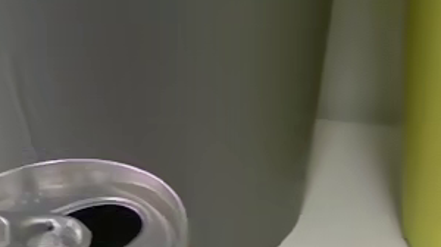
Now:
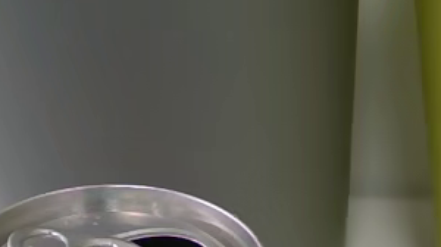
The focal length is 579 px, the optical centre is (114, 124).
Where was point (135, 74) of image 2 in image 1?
out of view
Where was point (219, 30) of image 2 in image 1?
out of view
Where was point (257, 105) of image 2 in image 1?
out of view
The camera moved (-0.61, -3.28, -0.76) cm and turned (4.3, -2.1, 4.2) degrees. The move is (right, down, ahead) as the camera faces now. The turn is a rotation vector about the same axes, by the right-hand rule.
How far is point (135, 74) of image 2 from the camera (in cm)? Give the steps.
In image 1: out of view, so can't triangulate
Depth ≈ 17.8 cm
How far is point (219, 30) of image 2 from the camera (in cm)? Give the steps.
In image 1: out of view, so can't triangulate
Depth ≈ 17.3 cm
